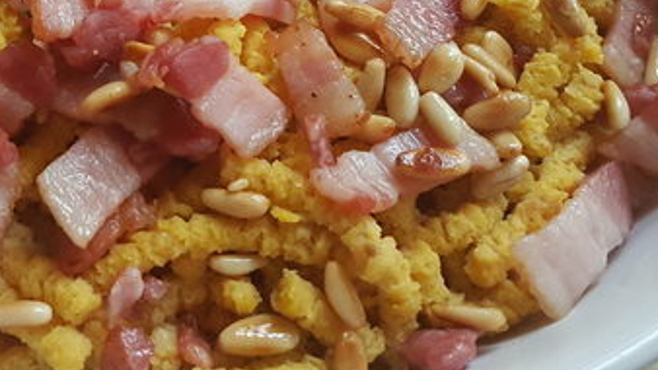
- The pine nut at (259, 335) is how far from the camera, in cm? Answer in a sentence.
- The pine nut at (259, 335) sits about 28.2 cm away.
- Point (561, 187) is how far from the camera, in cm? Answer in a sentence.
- Point (561, 187) sits about 29.5 cm away.
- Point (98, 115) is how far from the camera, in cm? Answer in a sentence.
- Point (98, 115) sits about 29.0 cm away.
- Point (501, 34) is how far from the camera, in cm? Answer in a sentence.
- Point (501, 34) sits about 31.1 cm away.
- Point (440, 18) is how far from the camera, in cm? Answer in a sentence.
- Point (440, 18) sits about 30.5 cm away.
